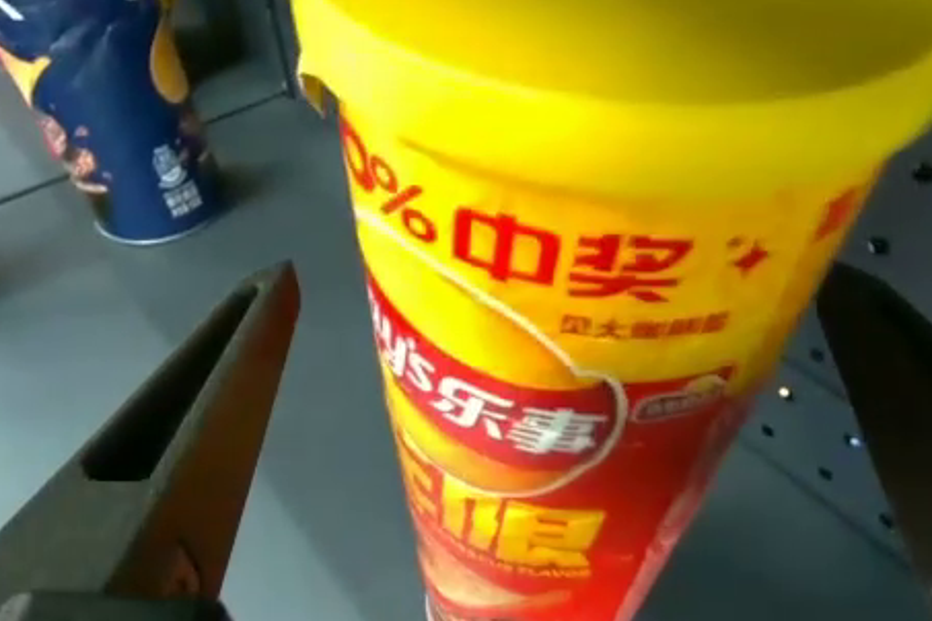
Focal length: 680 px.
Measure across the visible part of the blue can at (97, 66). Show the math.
Physical size ≈ 6.4 cm
Edges: (31, 104), (168, 28)
Apparent size = √((168 - 31)² + (104 - 28)²) = 157 px
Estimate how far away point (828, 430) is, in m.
0.242
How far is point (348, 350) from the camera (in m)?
0.301
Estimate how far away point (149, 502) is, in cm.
7.5
